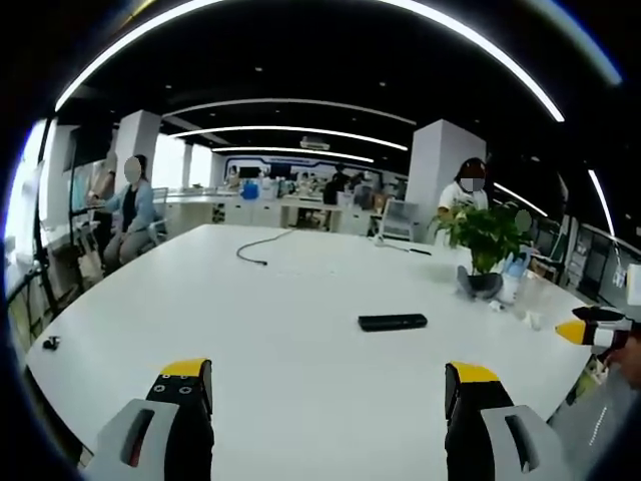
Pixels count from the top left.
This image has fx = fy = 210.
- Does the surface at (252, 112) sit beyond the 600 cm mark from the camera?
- No
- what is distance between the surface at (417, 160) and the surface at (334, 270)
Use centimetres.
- Around 335.2 cm
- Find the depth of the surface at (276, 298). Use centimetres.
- Around 44.8 cm
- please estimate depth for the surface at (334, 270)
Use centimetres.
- Around 65.2 cm
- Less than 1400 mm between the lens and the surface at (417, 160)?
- No
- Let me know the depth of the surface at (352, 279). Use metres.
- Around 0.596 m
